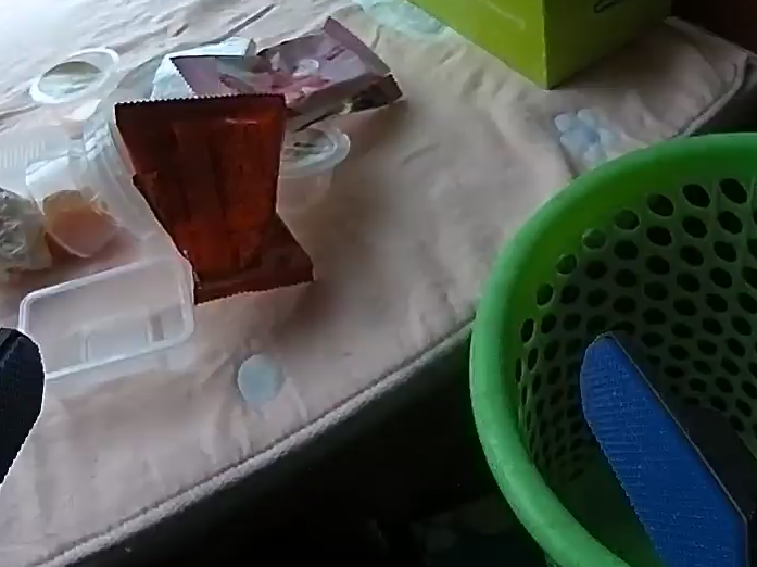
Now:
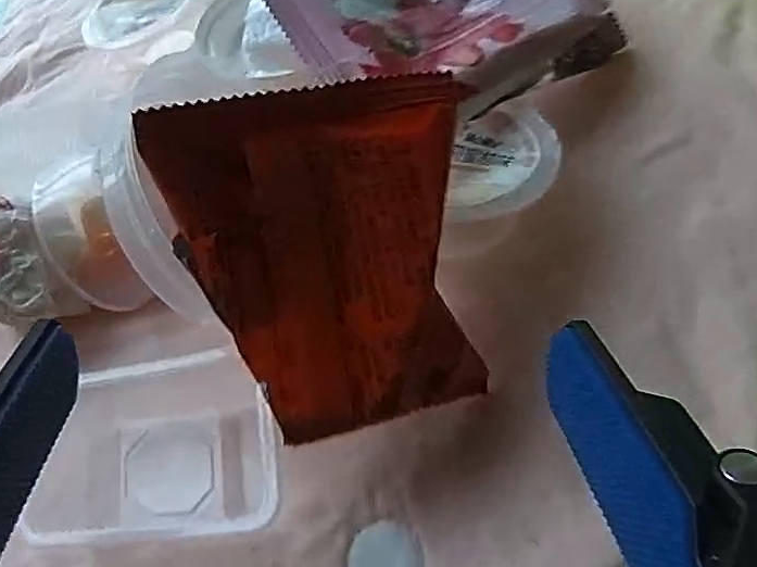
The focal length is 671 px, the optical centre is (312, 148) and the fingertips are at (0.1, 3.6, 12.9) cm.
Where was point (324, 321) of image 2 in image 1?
[216, 219]
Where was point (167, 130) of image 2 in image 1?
[132, 117]
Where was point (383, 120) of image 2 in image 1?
[246, 115]
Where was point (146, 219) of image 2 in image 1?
[117, 168]
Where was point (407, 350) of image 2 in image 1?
[263, 230]
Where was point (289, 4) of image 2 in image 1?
[188, 65]
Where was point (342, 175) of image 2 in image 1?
[225, 143]
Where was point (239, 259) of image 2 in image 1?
[169, 186]
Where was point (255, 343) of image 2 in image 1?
[178, 232]
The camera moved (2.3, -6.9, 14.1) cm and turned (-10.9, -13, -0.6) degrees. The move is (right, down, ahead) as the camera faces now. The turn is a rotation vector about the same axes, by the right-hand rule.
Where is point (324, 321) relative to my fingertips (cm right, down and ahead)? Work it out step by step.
Match in image 1: (216, 219)
Lens distortion: small
With the camera's turn undone = (216, 219) rotated by (10.9, 13, 0.6) degrees = (369, 90)
Disparity in y = 90 − 321 = -231 px
Pixels from centre = 90 − 148 = -58 px
Depth = (focal length × move down − pixels from centre × move ahead) / disparity = (671 × (-6.9) − (-58) × 14.1) / (-231) = (-4629.9 − (-817.8)) / (-231) = -3812.1 / (-231) = 16.5 cm
Right of the camera = (x − centre x) × depth / focal length = (324 − 312) × 16.5 / 671 = 0.3 cm
Down from the camera = (y − centre y) × depth / focal length = (321 − 148) × 16.5 / 671 = 4.3 cm
From the fingertips = (right, down, depth) − fingertips = (0.3, 4.3, 16.5) − (0.1, 3.6, 12.9) = (0.2, 0.7, 3.6) cm
If I closed now, would that point be between the fingertips? no
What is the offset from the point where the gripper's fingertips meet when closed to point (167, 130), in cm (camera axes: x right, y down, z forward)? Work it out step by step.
Match in image 1: (132, 117)
Lens distortion: small
With the camera's turn undone = (132, 117) rotated by (10.9, 13, 0.6) degrees = (287, -12)
Disparity in y = -12 − 130 = -142 px
Pixels from centre = -12 − 148 = -160 px
Depth = (focal length × move down − pixels from centre × move ahead) / disparity = (671 × (-6.9) − (-160) × 14.1) / (-142) = (-4629.9 − (-2256)) / (-142) = -2373.9 / (-142) = 16.7 cm
Right of the camera = (x − centre x) × depth / focal length = (167 − 312) × 16.7 / 671 = -3.6 cm
Down from the camera = (y − centre y) × depth / focal length = (130 − 148) × 16.7 / 671 = -0.4 cm
From the fingertips = (right, down, depth) − fingertips = (-3.6, -0.4, 16.7) − (0.1, 3.6, 12.9) = (-3.7, -4.0, 3.8) cm
If I closed now, would that point be between the fingertips? no
